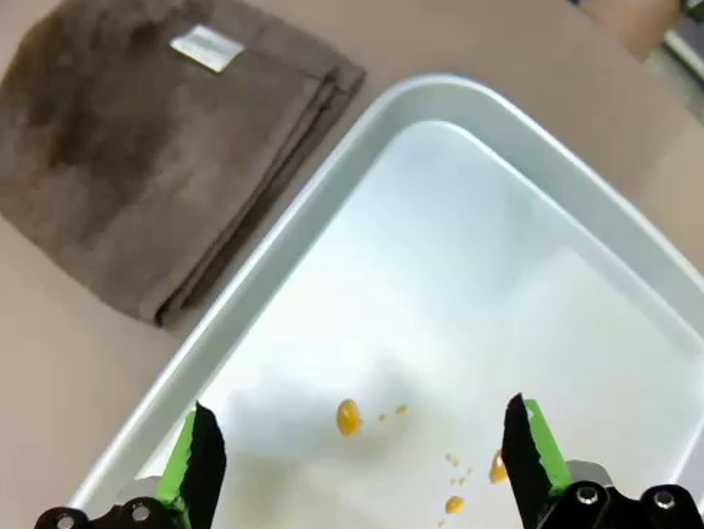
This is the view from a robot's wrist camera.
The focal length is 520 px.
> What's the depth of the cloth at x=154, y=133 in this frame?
~0.237 metres
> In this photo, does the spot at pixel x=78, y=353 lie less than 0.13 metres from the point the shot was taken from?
nope
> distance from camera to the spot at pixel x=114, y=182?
~0.230 metres
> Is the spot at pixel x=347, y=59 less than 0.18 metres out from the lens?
nope
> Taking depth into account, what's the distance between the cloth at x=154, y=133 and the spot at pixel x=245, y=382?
~0.127 metres
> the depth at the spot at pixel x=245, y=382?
~0.237 metres
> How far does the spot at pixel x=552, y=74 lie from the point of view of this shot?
~0.294 metres
